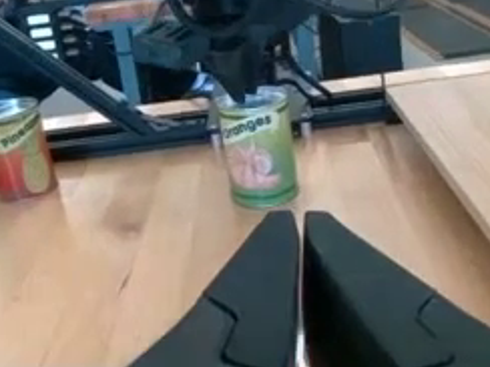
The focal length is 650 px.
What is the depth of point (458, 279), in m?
0.469
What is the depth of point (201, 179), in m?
0.699
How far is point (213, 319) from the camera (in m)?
0.067
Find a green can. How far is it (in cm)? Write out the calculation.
Position in the image: (256, 131)
Opposite edges: (226, 154), (291, 143)
Span in pixels = √((291 − 226)² + (154 − 143)²) = 66 px
True span ≈ 6.2 cm
Depth = focal length × true span ÷ span in pixels = 650 × 6.2 ÷ 66 = 61.1 cm
